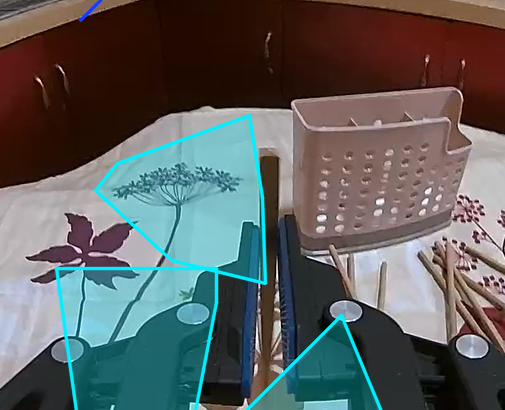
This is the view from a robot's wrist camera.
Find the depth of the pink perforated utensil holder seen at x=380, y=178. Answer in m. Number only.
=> 0.356
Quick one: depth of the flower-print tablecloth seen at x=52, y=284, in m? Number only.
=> 0.374
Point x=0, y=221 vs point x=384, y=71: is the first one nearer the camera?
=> Yep
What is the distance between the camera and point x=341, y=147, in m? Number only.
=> 0.329
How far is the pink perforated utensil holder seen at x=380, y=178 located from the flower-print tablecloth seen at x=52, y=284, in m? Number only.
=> 0.337
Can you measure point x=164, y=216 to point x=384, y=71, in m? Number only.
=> 0.570
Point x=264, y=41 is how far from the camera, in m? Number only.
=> 0.874
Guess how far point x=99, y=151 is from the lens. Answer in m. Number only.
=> 0.907
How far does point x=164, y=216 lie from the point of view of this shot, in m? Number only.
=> 0.461
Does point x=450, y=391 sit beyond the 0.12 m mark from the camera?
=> Nope
